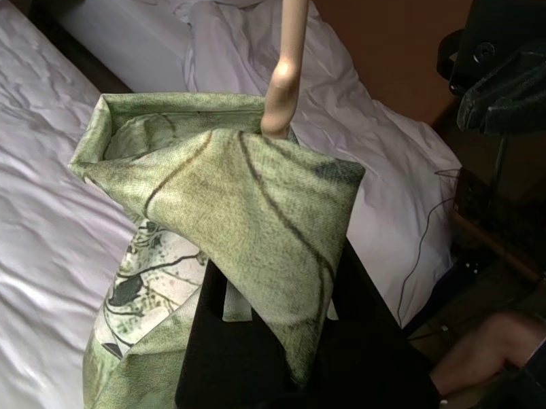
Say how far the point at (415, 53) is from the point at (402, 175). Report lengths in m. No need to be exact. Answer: 0.8 m
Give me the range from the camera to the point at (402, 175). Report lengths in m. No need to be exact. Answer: 1.4 m
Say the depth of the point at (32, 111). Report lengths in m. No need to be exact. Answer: 0.7 m
